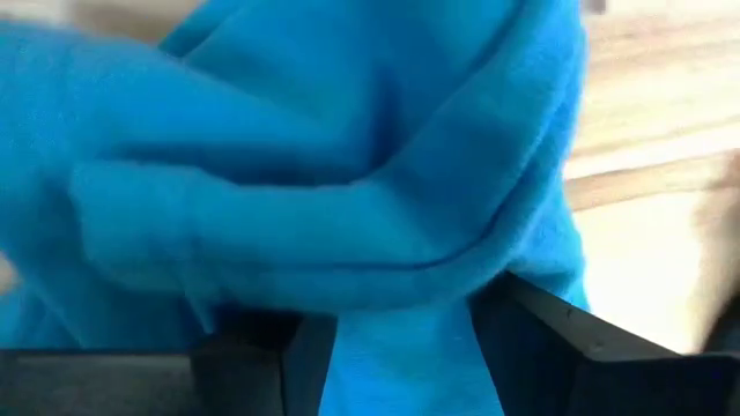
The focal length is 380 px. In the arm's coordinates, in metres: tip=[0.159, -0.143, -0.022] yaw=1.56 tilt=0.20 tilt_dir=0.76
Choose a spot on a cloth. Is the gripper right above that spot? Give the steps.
Cloth: pixel (399, 347)
Where the gripper would land: (407, 277)
Gap right in the image: about -0.006 m
Gap up in the image: about -0.010 m
Image right, in the arm's axes = (cos(yaw), sin(yaw)) = (cos(1.56), sin(1.56)) = (0.011, 1.000)
Image up, in the arm's axes = (-sin(yaw), cos(yaw)) = (-1.000, 0.011)
Move = gap right * image right + gap up * image up = -0.006 * (0.011, 1.000) + (-0.010) * (-1.000, 0.011) = (0.010, -0.006) m
New position = tip + move = (0.159, -0.143) + (0.010, -0.006) = (0.169, -0.149) m
Distance to move = sqrt(0.010^2 + (-0.006)^2) = 0.012 m
Lined up (within 0.02 m)? 0.012 < 0.02, so yes
